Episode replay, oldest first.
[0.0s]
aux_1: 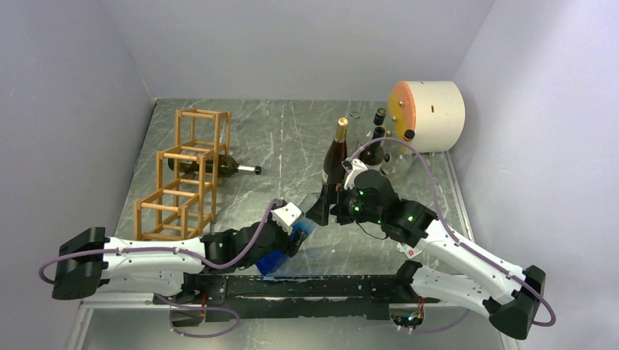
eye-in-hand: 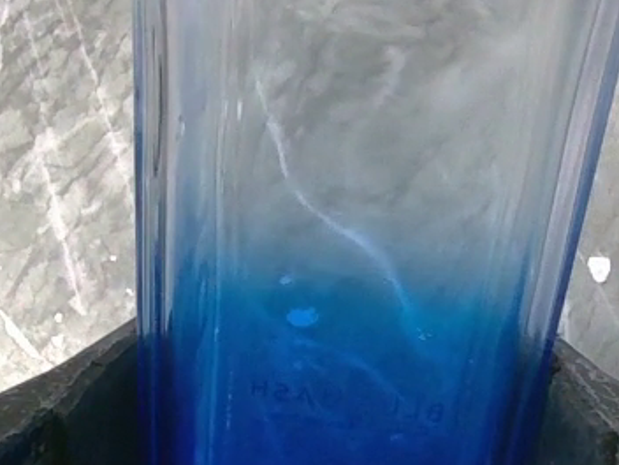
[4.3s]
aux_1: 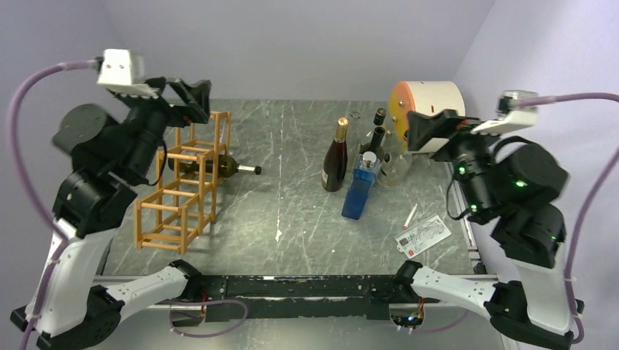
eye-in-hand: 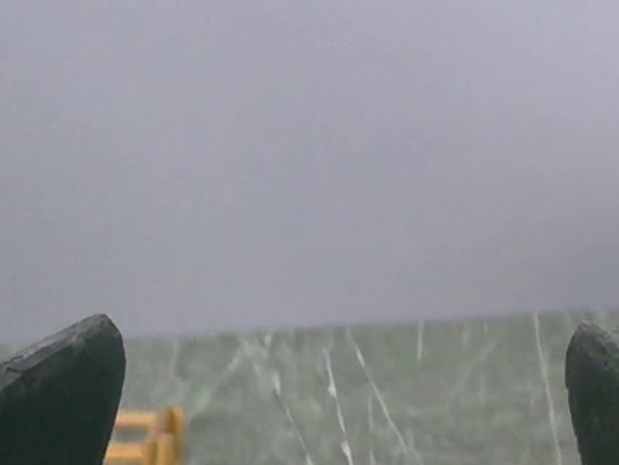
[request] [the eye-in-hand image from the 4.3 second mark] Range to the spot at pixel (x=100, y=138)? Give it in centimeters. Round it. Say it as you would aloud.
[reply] sixty-nine centimetres
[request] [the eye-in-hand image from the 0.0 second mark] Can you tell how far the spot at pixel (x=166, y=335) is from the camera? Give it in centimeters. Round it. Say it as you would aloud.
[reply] eleven centimetres
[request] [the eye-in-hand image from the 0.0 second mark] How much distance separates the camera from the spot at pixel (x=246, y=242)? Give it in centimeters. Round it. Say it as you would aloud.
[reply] ten centimetres
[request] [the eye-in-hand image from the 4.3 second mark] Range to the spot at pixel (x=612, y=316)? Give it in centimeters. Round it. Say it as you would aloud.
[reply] ninety-four centimetres
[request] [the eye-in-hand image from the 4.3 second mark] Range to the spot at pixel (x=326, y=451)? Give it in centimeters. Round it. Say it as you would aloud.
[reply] seventy-five centimetres
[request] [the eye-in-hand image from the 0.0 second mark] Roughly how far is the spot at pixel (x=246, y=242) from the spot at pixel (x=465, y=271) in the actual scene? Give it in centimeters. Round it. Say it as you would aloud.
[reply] three centimetres
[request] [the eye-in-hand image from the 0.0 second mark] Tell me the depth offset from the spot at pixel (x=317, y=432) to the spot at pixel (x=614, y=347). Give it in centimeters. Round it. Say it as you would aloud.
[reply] eighteen centimetres
